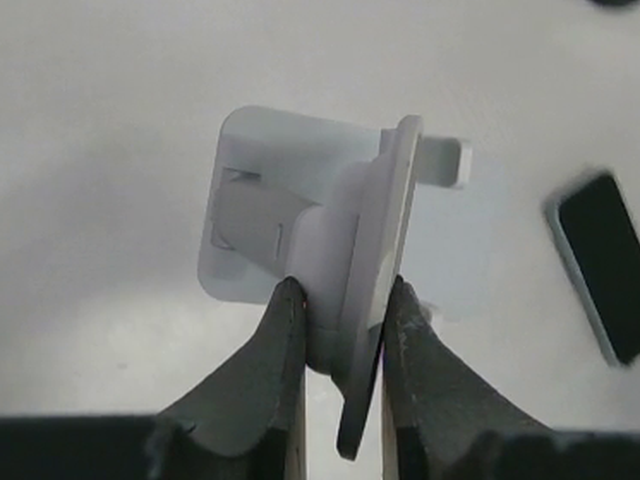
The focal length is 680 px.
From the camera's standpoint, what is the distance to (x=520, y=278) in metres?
0.485

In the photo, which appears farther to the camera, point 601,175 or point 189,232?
point 601,175

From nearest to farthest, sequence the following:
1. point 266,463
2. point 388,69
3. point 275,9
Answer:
point 266,463
point 275,9
point 388,69

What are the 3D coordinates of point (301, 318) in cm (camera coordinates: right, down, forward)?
(-0.3, 1.4, 12.0)

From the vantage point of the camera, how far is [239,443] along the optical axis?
65 mm

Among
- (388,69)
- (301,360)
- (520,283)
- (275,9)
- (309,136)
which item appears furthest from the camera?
(520,283)

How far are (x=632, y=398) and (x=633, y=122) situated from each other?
0.226 metres

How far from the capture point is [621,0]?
1.750 ft

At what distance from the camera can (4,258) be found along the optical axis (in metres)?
0.347

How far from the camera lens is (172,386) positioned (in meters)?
0.379

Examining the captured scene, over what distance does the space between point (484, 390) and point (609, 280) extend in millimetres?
471

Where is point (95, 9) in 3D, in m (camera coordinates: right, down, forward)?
(-0.123, -0.126, 0.370)

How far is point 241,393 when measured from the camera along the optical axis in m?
0.087

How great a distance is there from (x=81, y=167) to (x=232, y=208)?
18.9 centimetres

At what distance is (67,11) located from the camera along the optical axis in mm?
365

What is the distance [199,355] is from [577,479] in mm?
367

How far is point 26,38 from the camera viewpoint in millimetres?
356

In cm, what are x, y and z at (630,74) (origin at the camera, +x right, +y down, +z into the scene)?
(26.2, -13.9, 54.7)

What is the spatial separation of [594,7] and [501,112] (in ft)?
0.464

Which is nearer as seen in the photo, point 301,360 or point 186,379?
point 301,360

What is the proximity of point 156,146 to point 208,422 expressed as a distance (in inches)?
12.72

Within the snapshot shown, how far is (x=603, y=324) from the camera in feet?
1.660
